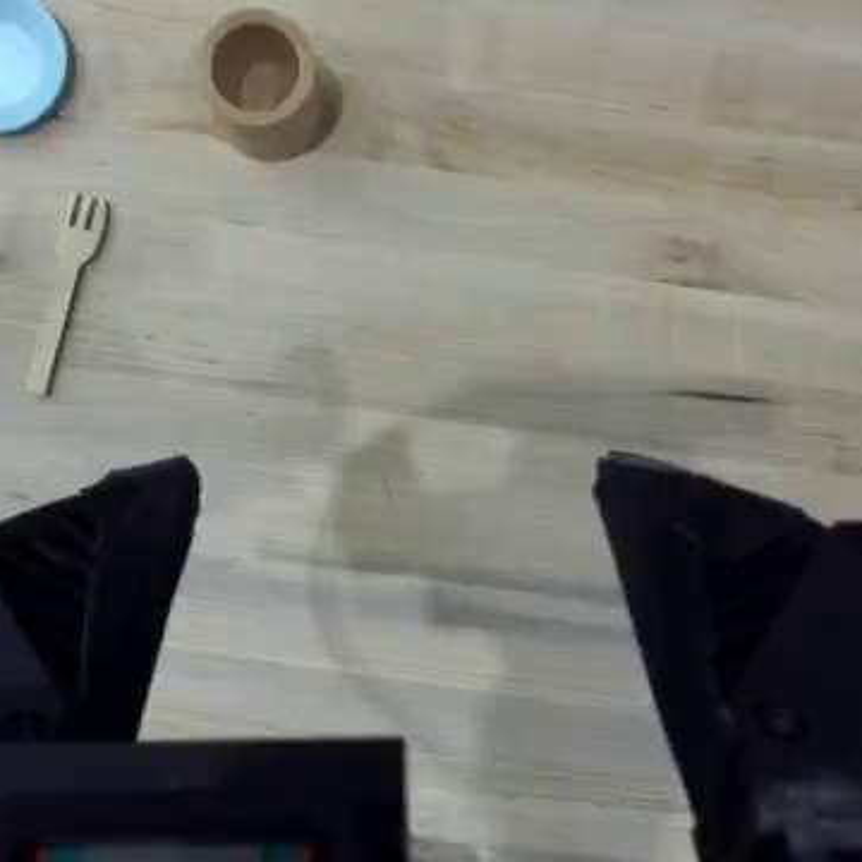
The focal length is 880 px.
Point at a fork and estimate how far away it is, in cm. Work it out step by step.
Location: (85, 226)
Edge pixels: (33, 391), (93, 197)
Span in the image = sqrt((93 - 33)**2 + (391 - 197)**2) = 203 px
True span ~ 11.3 cm
Distance from the camera = focal length * true span / span in the image = 880 * 11.3 / 203 = 49.0 cm
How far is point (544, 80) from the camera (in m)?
0.49
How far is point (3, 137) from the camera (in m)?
0.48
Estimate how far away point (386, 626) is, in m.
0.49
